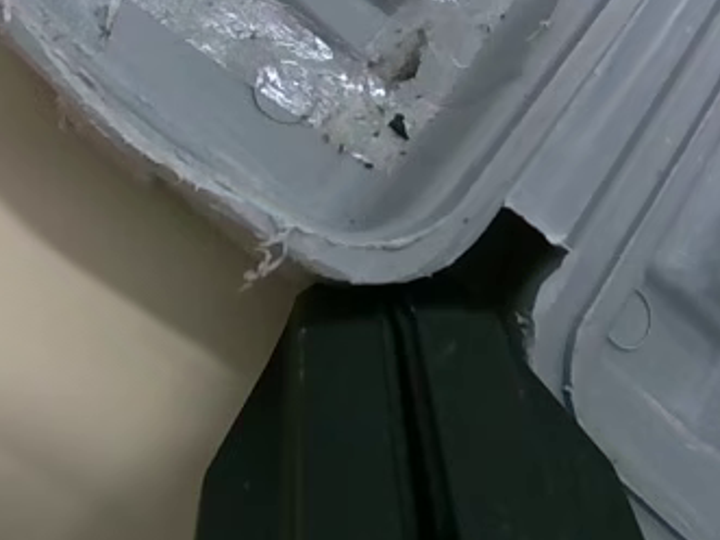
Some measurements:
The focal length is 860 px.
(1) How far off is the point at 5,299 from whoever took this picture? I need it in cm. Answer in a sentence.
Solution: The range from the camera to the point at 5,299 is 9.3 cm.
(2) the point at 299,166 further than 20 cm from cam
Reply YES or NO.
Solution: NO.
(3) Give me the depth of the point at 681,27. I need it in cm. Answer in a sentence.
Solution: The point at 681,27 lies at roughly 9.8 cm from the camera.
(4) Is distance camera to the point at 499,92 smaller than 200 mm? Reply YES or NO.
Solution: YES.
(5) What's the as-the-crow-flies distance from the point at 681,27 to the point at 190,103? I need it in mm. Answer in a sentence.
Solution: A string stretched from the point at 681,27 to the point at 190,103 would measure 57 mm.
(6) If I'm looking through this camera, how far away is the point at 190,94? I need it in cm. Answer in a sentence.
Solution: The range from the camera to the point at 190,94 is 9.3 cm.
